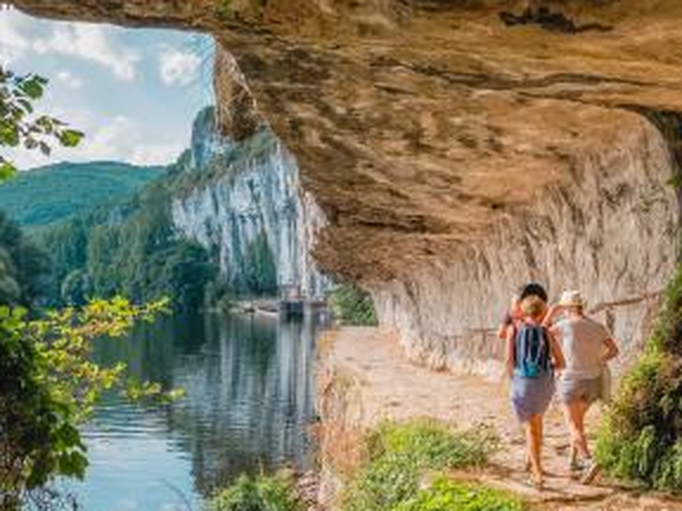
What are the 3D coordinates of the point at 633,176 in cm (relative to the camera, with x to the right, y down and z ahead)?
(305, -78, 874)

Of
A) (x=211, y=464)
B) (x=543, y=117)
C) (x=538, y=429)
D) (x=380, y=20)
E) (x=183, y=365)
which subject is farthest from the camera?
(x=183, y=365)

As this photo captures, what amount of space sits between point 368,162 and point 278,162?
7212 cm

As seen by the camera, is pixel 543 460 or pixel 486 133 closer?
pixel 543 460

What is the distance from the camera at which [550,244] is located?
1132 cm

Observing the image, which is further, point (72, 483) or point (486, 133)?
point (72, 483)

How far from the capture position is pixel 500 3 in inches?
162

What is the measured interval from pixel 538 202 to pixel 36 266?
70093 mm

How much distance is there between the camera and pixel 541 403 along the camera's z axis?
260 inches

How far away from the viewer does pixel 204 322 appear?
2803 inches

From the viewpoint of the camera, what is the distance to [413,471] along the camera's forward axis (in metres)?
7.13

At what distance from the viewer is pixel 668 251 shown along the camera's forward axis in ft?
26.6

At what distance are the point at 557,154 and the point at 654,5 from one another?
5.42m

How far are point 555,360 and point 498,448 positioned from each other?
59.5 inches

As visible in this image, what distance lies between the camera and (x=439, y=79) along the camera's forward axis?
6737 millimetres

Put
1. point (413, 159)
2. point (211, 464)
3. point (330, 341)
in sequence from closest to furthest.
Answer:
1. point (413, 159)
2. point (211, 464)
3. point (330, 341)

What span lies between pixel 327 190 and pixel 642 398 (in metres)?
6.31

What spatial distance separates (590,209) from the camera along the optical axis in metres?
9.84

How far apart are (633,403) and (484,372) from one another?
27.7 ft

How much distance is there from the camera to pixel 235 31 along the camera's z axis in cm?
500

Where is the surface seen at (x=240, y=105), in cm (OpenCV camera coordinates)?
(-125, -179, 1006)

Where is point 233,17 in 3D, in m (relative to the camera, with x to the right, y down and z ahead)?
(-0.58, -1.24, 4.46)
